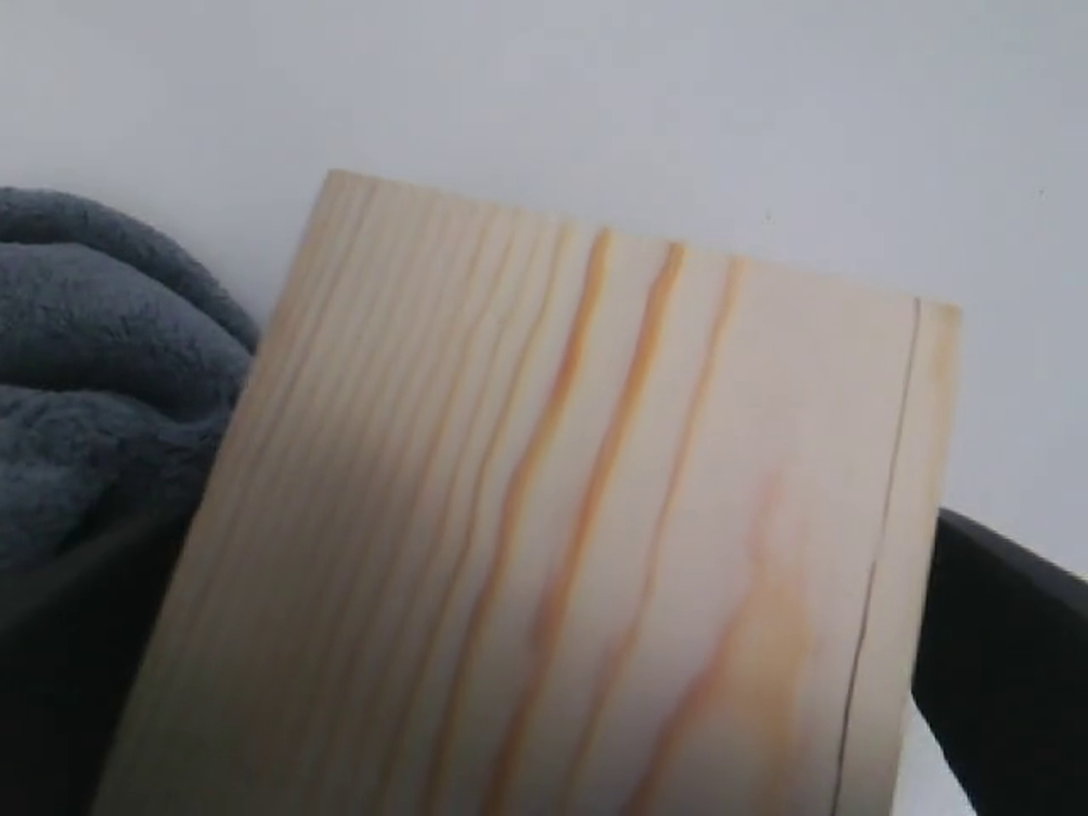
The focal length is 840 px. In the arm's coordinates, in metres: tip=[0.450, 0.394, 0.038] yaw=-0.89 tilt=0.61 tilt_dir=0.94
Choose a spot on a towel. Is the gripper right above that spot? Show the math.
Towel: at (126, 349)
Going straight down, the gripper lands at: (552, 610)
Offset right in the image ≈ -0.084 m
Offset up in the image ≈ 0.045 m
Image right, in the arm's axes = (cos(yaw), sin(yaw)) = (cos(-0.89), sin(-0.89)) = (0.629, -0.777)
Image up, in the arm's axes = (-sin(yaw), cos(yaw)) = (0.777, 0.629)
Move = offset right * image right + offset up * image up = -0.084 * (0.629, -0.777) + 0.045 * (0.777, 0.629) = (-0.018, 0.094) m
New position = tip + move = (0.450, 0.394) + (-0.018, 0.094) = (0.432, 0.488) m
Distance to move = sqrt((-0.018)^2 + 0.094^2) = 0.096 m
Lined up (within 0.02 m)? 0.096 >= 0.02, so no
